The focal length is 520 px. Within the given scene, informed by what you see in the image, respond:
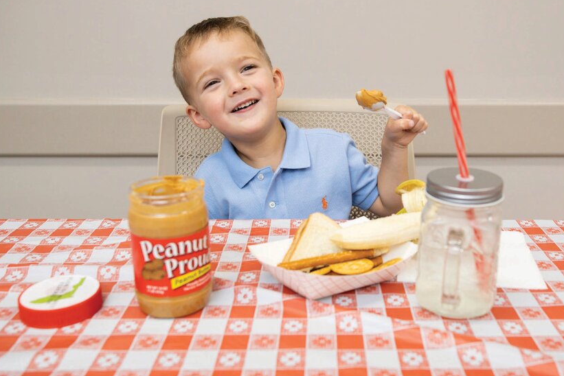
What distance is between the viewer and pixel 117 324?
656mm

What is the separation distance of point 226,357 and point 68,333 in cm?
21

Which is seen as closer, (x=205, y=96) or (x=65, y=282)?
(x=65, y=282)

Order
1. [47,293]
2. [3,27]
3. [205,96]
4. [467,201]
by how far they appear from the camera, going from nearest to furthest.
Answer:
[467,201]
[47,293]
[205,96]
[3,27]

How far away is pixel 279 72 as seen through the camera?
1.34 meters

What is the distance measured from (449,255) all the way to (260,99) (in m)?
0.69

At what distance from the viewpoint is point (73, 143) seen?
74.4 inches

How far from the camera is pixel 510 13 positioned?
5.69ft

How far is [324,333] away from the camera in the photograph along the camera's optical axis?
625mm

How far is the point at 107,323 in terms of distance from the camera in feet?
2.17

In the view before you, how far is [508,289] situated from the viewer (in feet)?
2.37

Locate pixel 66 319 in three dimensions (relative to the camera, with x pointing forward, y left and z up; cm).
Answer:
(65, 27, -17)

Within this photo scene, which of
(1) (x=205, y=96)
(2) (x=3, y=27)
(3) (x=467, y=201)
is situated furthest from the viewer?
(2) (x=3, y=27)

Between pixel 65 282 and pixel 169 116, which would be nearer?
pixel 65 282

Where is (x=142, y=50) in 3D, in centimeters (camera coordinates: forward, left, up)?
(180, 48, 48)

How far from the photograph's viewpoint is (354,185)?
1312mm

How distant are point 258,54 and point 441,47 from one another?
0.81 meters

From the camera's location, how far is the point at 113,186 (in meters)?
1.99

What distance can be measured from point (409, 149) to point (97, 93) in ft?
3.79

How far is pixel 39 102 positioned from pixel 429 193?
164 cm

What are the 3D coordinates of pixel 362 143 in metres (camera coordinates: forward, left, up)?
(1.39, -0.21, 0.12)

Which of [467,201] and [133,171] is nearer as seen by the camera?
[467,201]

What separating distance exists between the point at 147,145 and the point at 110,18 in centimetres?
45
